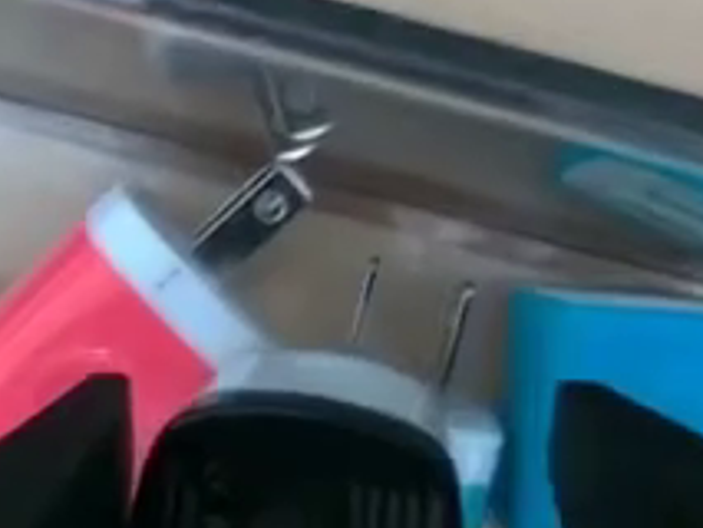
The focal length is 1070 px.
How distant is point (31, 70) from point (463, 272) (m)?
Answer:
0.071 m.
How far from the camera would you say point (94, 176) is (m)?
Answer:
0.158 m.
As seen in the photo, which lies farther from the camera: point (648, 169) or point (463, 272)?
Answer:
Point (463, 272).
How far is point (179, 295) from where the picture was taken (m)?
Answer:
0.127 m.
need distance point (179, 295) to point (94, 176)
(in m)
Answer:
0.040 m.
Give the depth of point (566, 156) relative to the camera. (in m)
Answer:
0.145 m.
